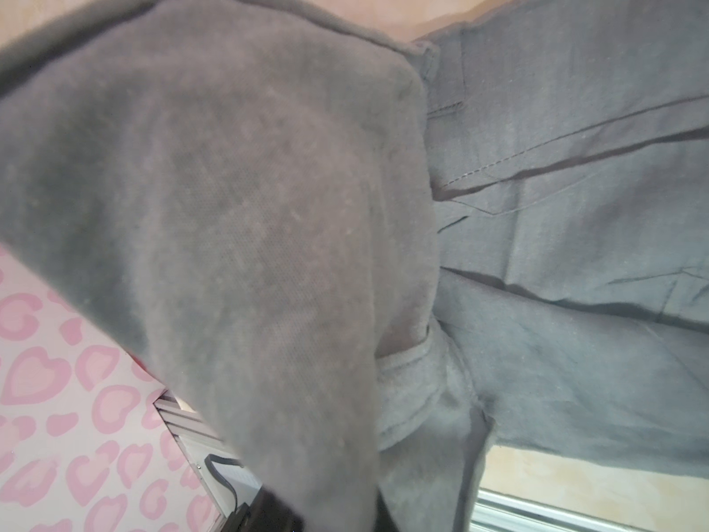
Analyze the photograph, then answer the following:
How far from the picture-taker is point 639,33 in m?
0.126

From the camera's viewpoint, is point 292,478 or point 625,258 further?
point 625,258

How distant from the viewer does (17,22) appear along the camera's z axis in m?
0.253

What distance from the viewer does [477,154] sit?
15.1cm

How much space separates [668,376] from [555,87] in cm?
12.9

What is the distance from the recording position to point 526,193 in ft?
0.490

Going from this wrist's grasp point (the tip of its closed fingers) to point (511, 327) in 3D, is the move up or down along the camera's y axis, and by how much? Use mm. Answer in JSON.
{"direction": "up", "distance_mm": 20}

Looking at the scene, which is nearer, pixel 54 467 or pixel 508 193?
pixel 508 193

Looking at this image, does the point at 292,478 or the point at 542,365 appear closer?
the point at 292,478

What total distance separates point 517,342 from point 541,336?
12 millimetres

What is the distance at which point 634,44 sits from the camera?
127mm

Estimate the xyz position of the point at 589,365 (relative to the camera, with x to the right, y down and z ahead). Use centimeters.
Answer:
(11.2, 4.5, 15.9)

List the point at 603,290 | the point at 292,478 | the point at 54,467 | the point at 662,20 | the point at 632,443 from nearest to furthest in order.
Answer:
the point at 292,478, the point at 662,20, the point at 603,290, the point at 632,443, the point at 54,467

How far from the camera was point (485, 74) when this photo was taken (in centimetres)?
14.0

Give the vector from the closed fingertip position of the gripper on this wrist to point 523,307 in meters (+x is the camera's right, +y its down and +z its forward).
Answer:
(0.096, -0.031, 0.069)

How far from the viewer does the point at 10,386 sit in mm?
346

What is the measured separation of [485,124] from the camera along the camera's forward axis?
0.145m

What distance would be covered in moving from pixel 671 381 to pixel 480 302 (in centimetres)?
8.1

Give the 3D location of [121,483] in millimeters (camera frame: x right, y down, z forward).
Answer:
(-387, 336, 449)

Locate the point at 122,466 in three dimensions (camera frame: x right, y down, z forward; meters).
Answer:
(-0.388, 0.313, 0.453)

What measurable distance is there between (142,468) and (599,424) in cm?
63.7

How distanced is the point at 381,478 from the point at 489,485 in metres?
0.177

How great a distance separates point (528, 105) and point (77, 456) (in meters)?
0.653

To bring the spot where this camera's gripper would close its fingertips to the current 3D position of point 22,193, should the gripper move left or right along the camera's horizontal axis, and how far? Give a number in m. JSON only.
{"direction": "left", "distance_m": 0.054}

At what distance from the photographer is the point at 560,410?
181 millimetres

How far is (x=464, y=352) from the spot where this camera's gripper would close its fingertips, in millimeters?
121

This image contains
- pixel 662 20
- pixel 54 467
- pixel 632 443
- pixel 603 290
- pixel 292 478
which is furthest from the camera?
pixel 54 467
